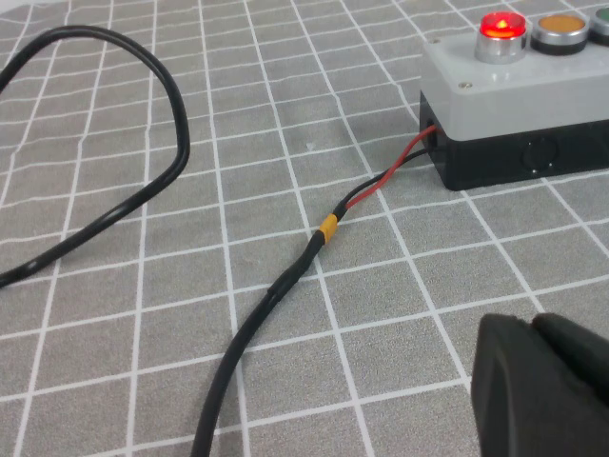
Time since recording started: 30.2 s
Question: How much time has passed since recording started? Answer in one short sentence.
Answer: 30.2 s have passed since recording started.

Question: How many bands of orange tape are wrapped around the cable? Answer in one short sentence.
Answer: There is one band of orange tape around the cable.

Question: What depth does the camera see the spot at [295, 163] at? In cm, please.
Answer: 38.9 centimeters.

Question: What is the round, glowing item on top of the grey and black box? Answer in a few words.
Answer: A lit red button

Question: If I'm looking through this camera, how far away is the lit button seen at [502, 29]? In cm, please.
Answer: 31.4 centimeters.

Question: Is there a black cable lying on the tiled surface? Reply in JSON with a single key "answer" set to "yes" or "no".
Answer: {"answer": "yes"}

